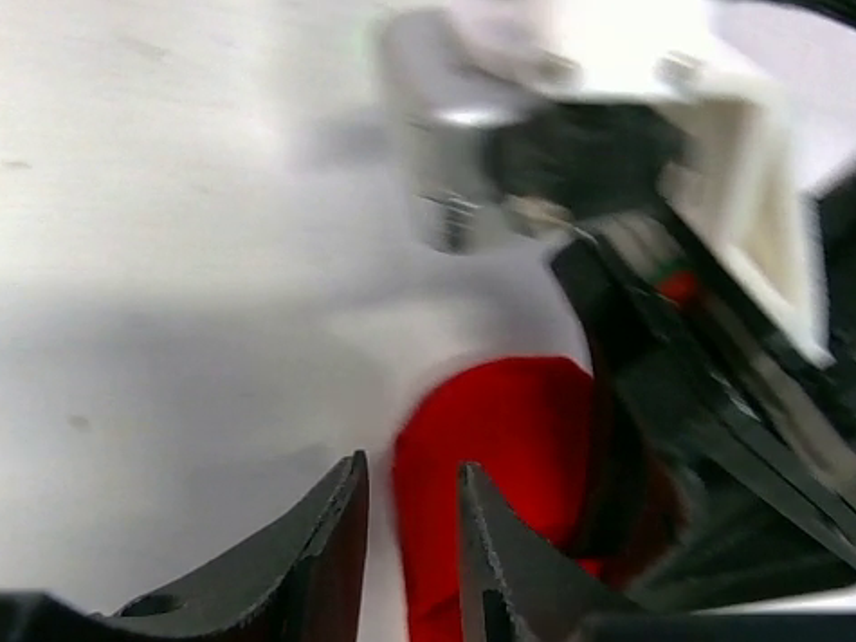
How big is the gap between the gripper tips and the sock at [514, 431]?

Roughly 60 mm.

